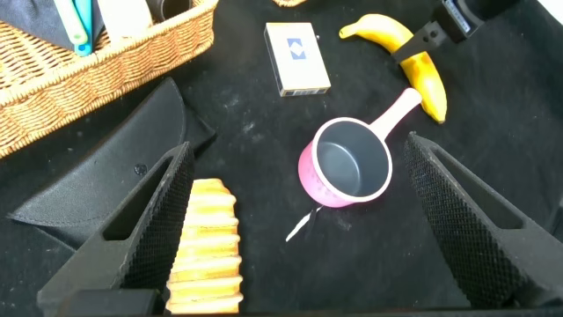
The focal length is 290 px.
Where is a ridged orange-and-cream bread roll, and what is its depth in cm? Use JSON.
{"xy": [204, 281], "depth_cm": 22.2}
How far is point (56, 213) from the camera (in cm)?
21.5
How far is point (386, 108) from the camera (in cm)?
37.9
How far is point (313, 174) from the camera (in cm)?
27.7
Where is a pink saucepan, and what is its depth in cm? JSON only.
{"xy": [345, 159], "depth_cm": 33.4}
